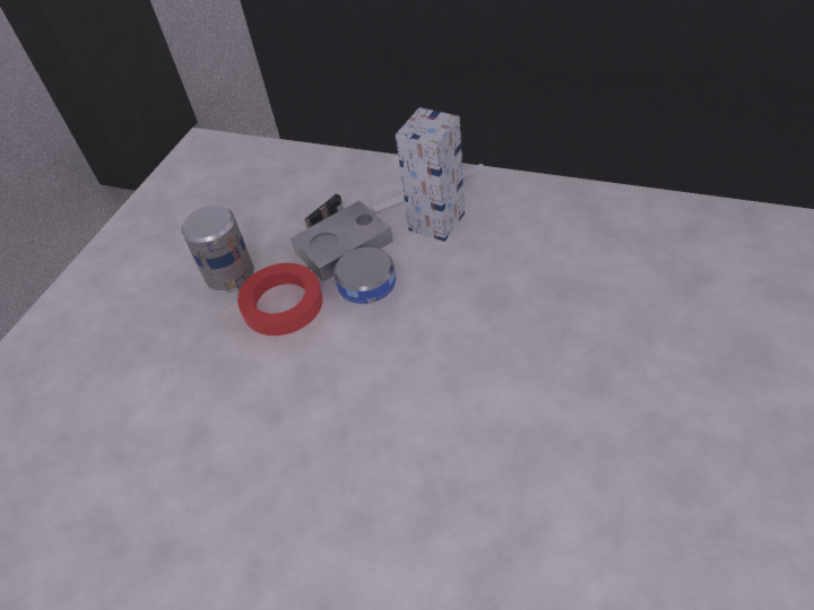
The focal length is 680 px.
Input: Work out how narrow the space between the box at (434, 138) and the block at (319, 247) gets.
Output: 3.1 cm
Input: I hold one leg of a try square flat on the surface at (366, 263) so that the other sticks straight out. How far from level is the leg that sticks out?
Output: 90 degrees
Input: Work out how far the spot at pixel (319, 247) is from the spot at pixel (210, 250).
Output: 15.8 cm
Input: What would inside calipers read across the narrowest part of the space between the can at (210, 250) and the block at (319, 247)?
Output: 6.4 cm
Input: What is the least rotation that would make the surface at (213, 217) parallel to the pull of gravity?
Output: 90 degrees
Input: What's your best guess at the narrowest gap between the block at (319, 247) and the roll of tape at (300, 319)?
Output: 0.8 cm
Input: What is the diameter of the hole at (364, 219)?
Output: 2.5 cm
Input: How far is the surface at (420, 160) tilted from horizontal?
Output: 90 degrees
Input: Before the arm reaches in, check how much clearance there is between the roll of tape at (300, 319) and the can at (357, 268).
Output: 2.2 cm
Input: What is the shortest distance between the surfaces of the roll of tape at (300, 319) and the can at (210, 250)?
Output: 1.2 cm
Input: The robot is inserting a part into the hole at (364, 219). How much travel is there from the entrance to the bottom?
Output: 1.0 cm
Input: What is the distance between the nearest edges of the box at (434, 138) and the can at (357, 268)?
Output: 7.7 cm
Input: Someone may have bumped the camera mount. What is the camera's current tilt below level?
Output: 49 degrees
